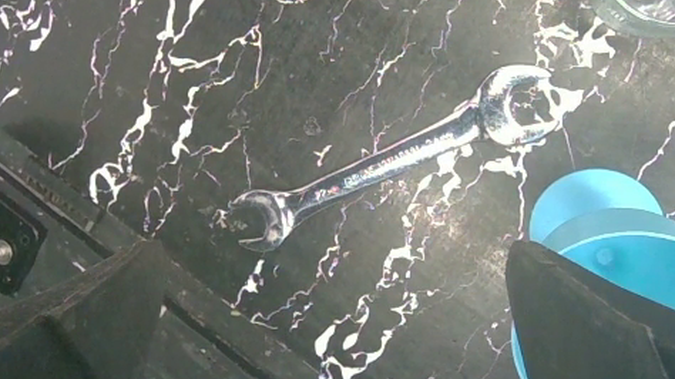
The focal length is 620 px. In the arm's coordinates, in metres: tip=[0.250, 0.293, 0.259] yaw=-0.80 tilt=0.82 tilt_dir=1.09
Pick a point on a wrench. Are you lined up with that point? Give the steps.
Wrench: at (482, 120)
Going straight down, the gripper lands at: (460, 162)
Offset right in the image ≈ 0.012 m
Offset up in the image ≈ 0.026 m
Image right, in the arm's axes = (cos(yaw), sin(yaw)) = (cos(-0.80), sin(-0.80)) = (0.697, -0.717)
Image up, in the arm's axes = (-sin(yaw), cos(yaw)) = (0.717, 0.697)
Move = offset right · image right + offset up · image up = 0.012 · (0.697, -0.717) + 0.026 · (0.717, 0.697) = (0.027, 0.010) m
Target = tip + move = (0.250, 0.293) + (0.027, 0.010) = (0.277, 0.303) m
Length of the move = √(0.027² + 0.010²) = 0.029 m
Lined up (within 0.02 m)? 0.029 ≥ 0.02, so no
